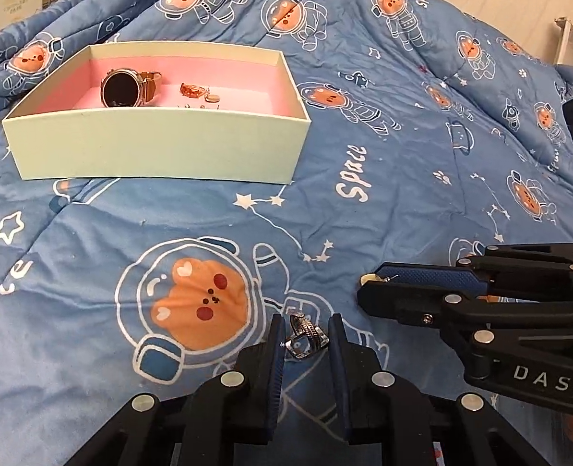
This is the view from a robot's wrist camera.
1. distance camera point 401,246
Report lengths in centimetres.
The camera is 18.0 cm from point 401,246.
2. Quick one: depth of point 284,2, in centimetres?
I'd say 31.3 cm.
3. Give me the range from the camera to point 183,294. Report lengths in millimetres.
I'd say 125 mm.
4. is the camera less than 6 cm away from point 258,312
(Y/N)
N.
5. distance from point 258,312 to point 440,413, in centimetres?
About 8.8 cm.
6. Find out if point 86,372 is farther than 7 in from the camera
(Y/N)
N.
